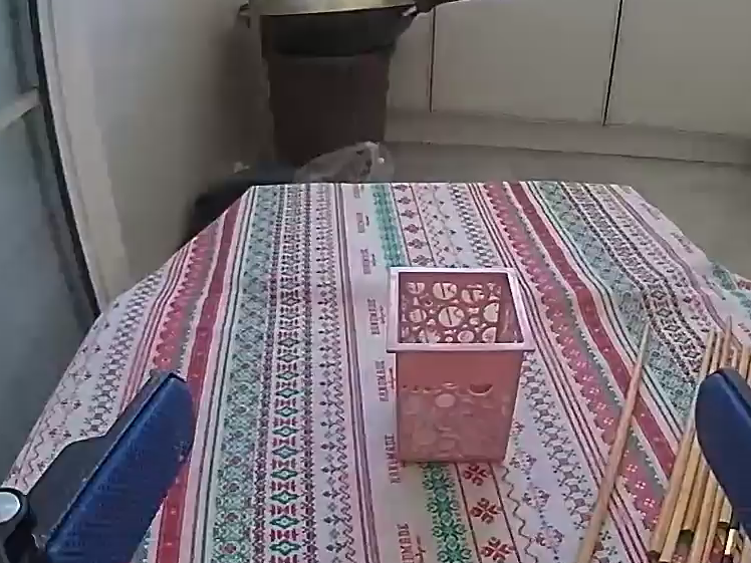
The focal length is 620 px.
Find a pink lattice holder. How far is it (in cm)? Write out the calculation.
Position in the image: (457, 327)
Edges: (460, 268), (460, 461)
Apparent size = 461 - 268 = 193 px
Physical size ≈ 12.2 cm
Depth = focal length * physical size / apparent size = 620 * 12.2 / 193 = 39.2 cm
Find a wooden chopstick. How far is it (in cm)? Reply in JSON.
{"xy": [624, 427], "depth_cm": 38.9}
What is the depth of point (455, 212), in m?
0.641
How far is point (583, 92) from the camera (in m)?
1.387
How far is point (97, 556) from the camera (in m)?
0.067
